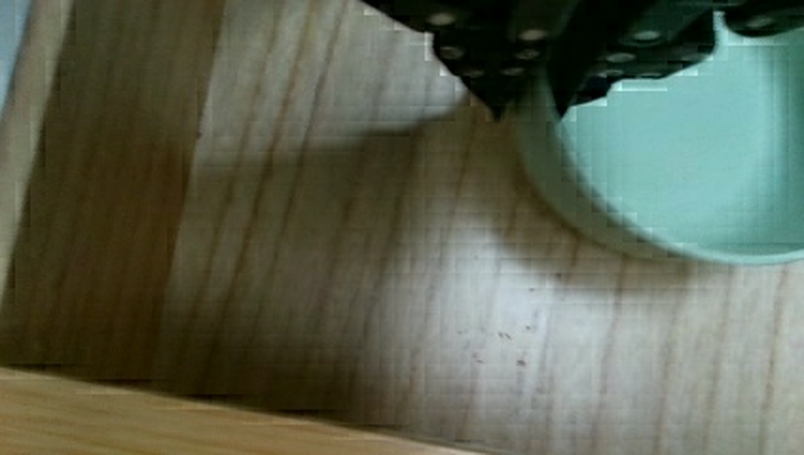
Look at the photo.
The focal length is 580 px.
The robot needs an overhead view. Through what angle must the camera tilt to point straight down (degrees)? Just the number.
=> 8
